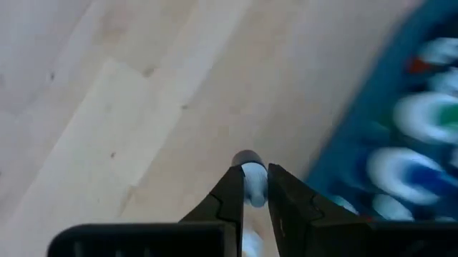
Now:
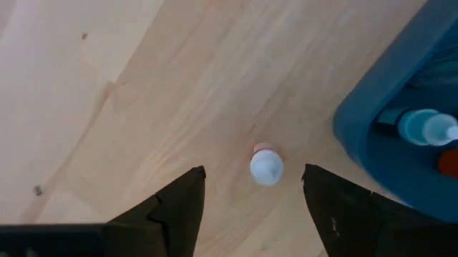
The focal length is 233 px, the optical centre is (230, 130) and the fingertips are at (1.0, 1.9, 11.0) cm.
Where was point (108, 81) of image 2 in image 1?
[130, 185]
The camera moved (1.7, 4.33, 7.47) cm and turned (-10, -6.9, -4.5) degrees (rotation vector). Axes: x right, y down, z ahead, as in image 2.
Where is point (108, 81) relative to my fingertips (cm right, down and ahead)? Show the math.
In image 1: (130, 185)
Lens distortion: small
Without the rotation = (130, 185) rotated by (10, 6.9, 4.5) degrees = (161, 136)
Disparity in y = 136 - 81 = 55 px
Pixels from centre = 136 - 130 = 6 px
Depth = (focal length * move down - pixels from centre * move ahead) / disparity = (233 * 4.33 - 6 * 7.47) / 55 = (1008.89 - 44.82) / 55 = 964.07 / 55 = 17.5 cm
Right of the camera = (x - centre x) * depth / focal length = (108 - 230) * 17.5 / 233 = -9.2 cm
Down from the camera = (y - centre y) * depth / focal length = (81 - 130) * 17.5 / 233 = -3.7 cm
From the fingertips = (right, down, depth) - fingertips = (-9.2, -3.7, 17.5) - (1.0, 1.9, 11.0) = (-10.2, -5.6, 6.5) cm
Is that point where the fingertips would close? no
